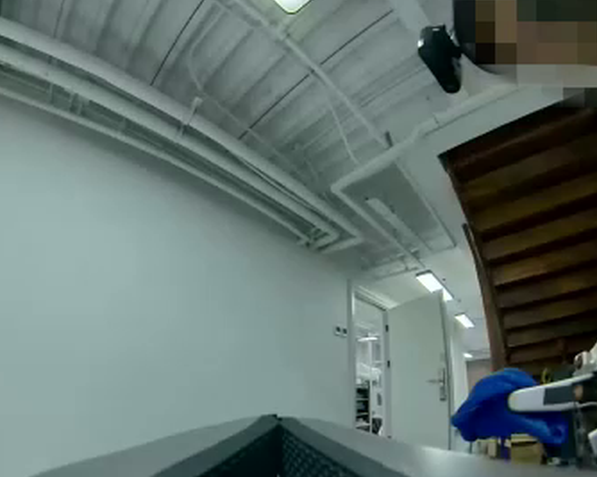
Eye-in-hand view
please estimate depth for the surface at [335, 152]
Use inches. 84.4 inches.
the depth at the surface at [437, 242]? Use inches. 123.5 inches.
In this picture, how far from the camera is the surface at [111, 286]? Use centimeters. 123.4 centimeters.
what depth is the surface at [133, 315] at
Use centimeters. 125.9 centimeters.
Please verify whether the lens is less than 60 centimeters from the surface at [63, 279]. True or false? False.
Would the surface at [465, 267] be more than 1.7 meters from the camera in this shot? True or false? True.
